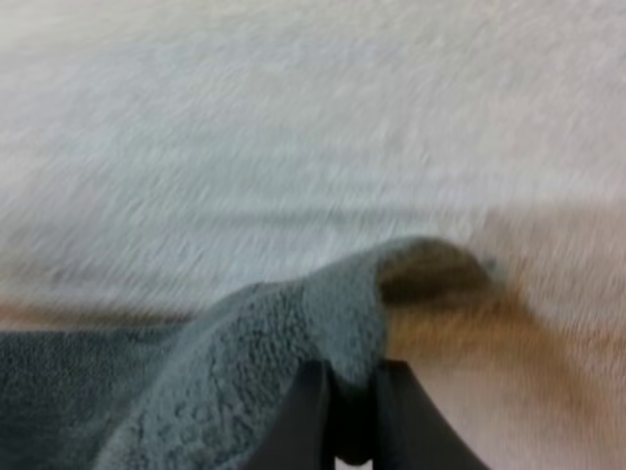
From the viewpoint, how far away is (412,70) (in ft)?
1.097

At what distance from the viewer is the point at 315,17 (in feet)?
1.205

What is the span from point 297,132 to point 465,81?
3.77 inches

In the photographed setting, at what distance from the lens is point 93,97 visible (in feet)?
1.287

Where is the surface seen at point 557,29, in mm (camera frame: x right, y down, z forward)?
(129, -117, 326)

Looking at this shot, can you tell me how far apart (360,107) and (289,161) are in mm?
50

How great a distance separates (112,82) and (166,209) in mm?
108

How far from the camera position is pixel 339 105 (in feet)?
1.117

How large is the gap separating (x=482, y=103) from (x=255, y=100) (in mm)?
130

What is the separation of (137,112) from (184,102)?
0.031 metres

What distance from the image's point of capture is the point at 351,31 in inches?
14.08

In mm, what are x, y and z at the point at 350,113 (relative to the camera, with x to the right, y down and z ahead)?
(17, -75, 337)

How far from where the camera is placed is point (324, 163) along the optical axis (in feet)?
1.087

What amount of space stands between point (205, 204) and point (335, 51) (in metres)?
0.119

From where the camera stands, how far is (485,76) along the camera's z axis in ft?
1.055

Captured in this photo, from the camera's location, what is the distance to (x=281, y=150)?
34.0 centimetres

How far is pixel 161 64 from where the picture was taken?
385 mm

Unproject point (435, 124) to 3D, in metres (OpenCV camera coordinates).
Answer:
(0.062, -0.065, 0.322)
